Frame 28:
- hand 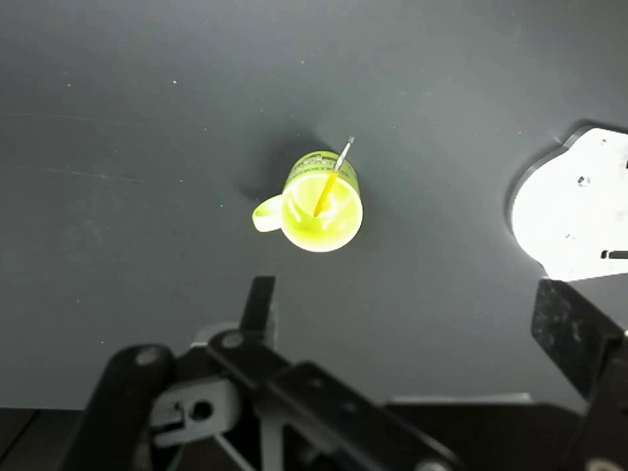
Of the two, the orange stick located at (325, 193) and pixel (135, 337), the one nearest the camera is the orange stick located at (325, 193).
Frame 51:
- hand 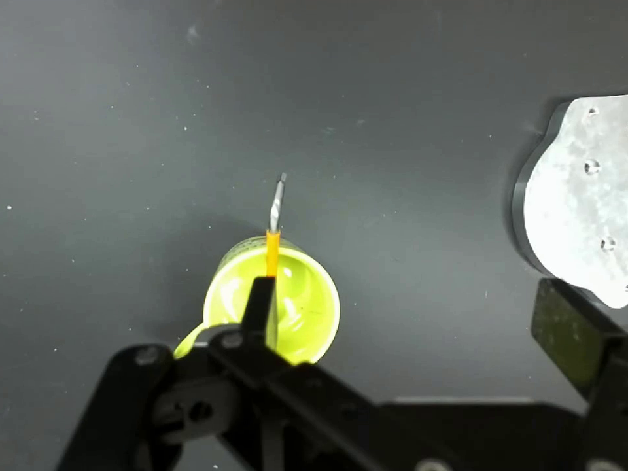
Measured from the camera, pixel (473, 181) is 42.0 centimetres away.
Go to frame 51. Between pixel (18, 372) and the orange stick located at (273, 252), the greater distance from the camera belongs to pixel (18, 372).
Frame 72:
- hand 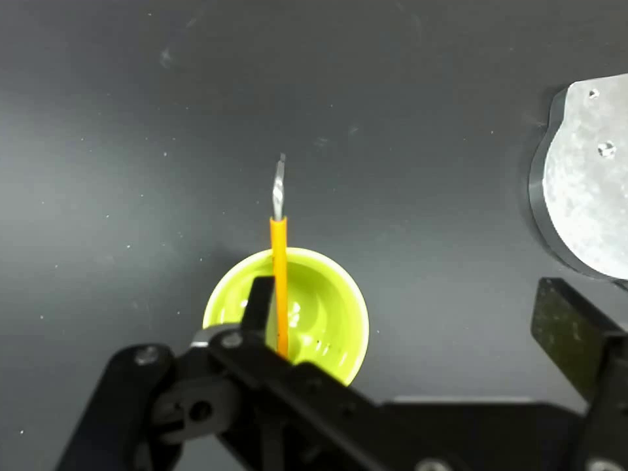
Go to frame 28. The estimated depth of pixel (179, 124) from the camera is 55.8 centimetres.
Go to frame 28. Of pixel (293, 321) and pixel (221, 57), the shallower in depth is pixel (221, 57).
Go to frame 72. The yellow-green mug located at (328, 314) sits 32.5 centimetres from the camera.
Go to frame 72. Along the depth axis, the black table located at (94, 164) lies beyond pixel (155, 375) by 23.5 centimetres.
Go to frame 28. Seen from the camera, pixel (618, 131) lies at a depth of 53.9 centimetres.
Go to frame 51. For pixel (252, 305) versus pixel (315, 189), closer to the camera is pixel (252, 305).
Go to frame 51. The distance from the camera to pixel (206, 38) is 37.6 centimetres.
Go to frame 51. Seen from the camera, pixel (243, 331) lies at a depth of 12.1 centimetres.
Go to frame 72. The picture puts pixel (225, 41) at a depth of 36.3 centimetres.
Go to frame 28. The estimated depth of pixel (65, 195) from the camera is 60.0 centimetres.
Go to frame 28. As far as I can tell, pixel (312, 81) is 53.1 centimetres from the camera.
